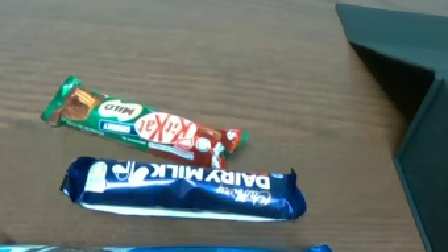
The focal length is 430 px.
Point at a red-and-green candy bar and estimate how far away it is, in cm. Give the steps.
Location: (157, 132)
Endpoints: (54, 97), (225, 153)
Size in the image = √((225 - 54)² + (153 - 97)²) = 180 px
Real size ≈ 12.8 cm
Depth = focal length × real size / size in the image = 430 × 12.8 / 180 = 30.6 cm
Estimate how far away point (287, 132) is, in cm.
33.4
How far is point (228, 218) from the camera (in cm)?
26.7
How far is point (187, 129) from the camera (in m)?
0.283
